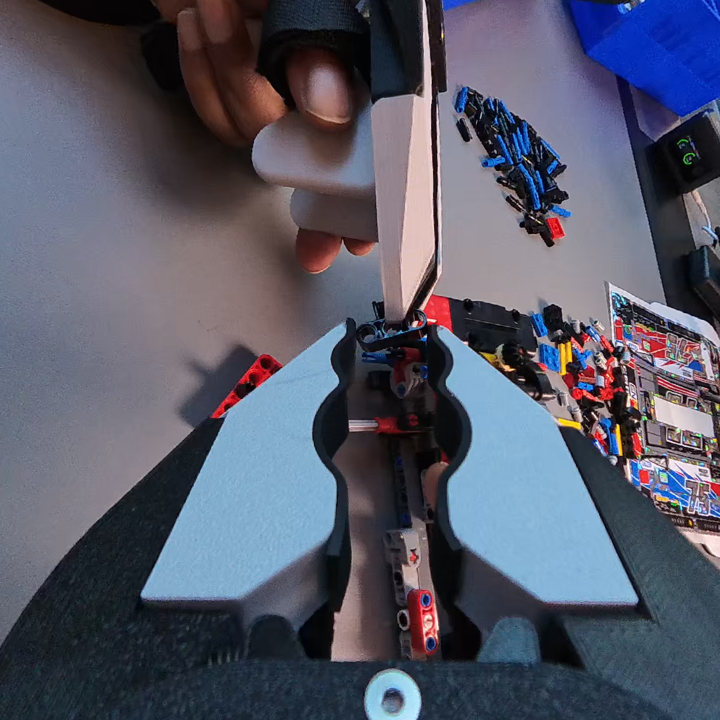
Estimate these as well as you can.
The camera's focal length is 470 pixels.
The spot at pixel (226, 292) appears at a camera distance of 20.3 centimeters.
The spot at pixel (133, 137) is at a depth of 20.2 centimeters.
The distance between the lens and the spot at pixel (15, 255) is 16.7 centimeters.
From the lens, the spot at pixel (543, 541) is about 6.8 centimeters away.
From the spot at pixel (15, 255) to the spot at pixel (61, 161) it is 4.2 centimeters.
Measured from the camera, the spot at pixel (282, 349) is 20.9 centimeters away.
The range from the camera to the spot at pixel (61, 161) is 18.4 centimeters.
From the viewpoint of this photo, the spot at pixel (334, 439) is 10.5 centimeters away.
